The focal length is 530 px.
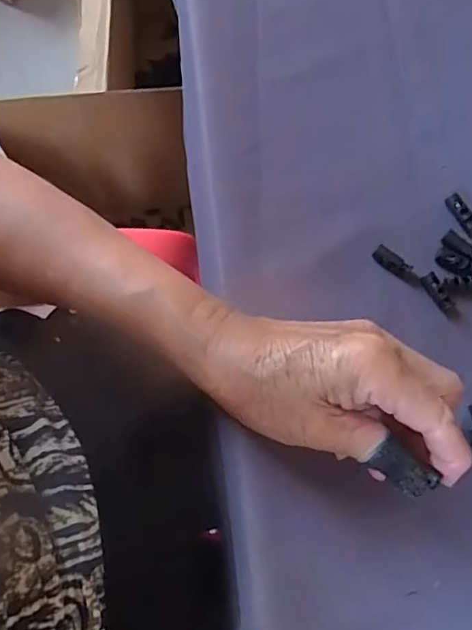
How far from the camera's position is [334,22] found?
365 millimetres

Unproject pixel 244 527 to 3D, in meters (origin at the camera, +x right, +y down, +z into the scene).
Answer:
(0.004, 0.118, 0.295)

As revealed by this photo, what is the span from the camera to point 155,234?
1.156ft

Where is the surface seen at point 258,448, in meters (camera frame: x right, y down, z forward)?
(0.012, 0.075, 0.299)

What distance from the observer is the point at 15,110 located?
0.607 metres

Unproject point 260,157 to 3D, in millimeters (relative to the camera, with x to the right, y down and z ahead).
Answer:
(15, -100, 338)

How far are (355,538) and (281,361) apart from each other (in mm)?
122

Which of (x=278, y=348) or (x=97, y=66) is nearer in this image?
(x=278, y=348)

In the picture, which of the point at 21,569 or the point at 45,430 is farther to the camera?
the point at 45,430

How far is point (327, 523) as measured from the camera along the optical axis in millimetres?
294

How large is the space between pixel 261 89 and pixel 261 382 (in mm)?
208

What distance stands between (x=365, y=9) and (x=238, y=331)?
0.846 ft

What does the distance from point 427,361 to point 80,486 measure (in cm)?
18.3

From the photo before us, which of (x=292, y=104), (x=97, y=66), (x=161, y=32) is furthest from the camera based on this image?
(x=161, y=32)

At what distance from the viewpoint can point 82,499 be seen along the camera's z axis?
262 mm

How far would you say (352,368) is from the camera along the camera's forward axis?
234mm

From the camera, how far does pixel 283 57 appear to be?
13.98 inches

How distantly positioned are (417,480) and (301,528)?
76 mm

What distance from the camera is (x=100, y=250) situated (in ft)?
0.883

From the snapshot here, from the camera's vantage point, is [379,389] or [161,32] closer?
[379,389]

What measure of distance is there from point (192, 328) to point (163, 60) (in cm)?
90.2

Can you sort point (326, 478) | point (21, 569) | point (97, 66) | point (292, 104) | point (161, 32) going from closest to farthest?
point (21, 569) → point (326, 478) → point (292, 104) → point (97, 66) → point (161, 32)

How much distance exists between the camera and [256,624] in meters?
0.282
